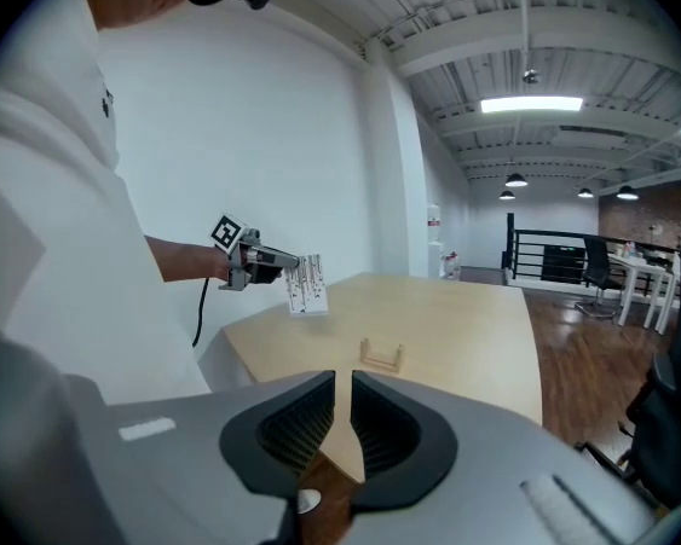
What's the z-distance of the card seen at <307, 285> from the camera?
approx. 39.2 cm
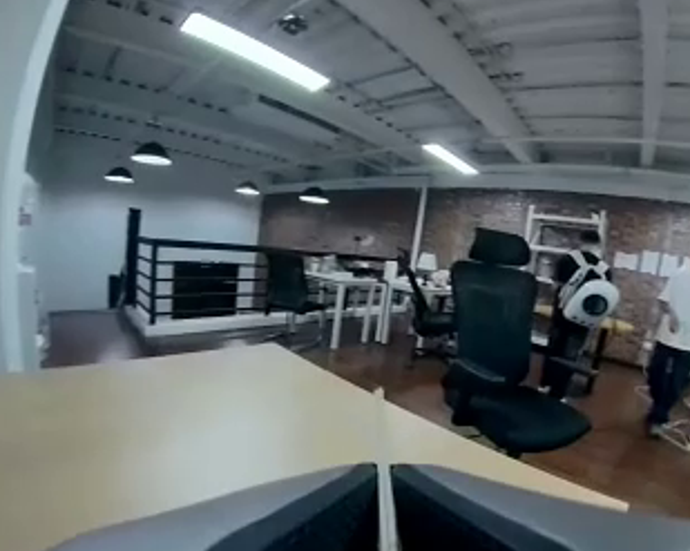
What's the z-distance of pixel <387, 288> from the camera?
approx. 364.6 cm
